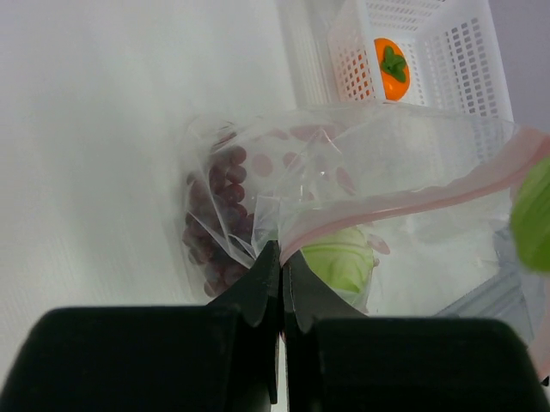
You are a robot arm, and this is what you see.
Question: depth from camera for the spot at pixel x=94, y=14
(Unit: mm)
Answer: 323 millimetres

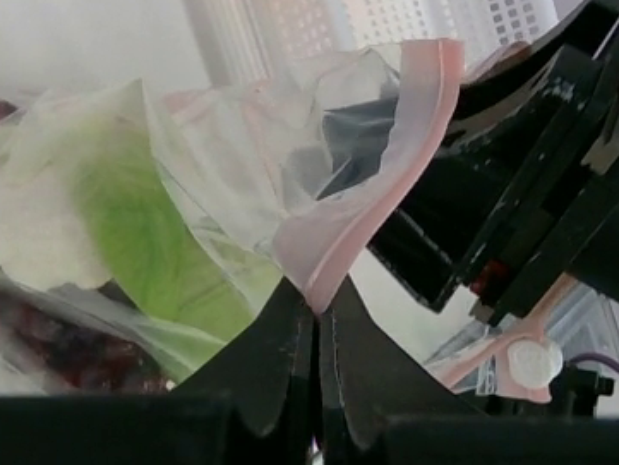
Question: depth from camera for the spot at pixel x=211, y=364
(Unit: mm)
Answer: 93 millimetres

